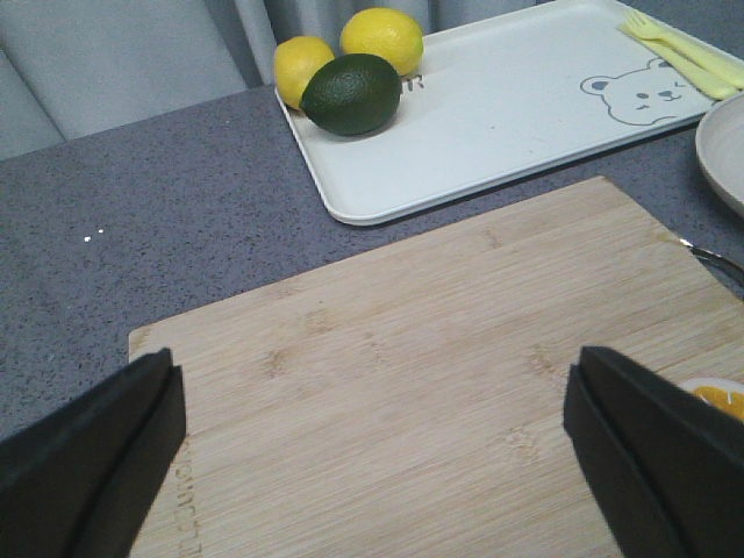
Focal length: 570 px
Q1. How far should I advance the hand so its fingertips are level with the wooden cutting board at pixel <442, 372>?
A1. 6.3 inches more.

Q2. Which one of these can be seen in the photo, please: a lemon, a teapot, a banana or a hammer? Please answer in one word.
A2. Lemon

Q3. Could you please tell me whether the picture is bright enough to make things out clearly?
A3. Yes, the scene is well lit and things are easy to make out.

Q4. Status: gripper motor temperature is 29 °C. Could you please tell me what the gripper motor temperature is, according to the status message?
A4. 29 °C

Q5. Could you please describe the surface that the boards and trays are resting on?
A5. A dark grey, speckled countertop

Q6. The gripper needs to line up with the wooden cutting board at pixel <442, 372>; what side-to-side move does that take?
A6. 1.5 inches to the right, roughly.

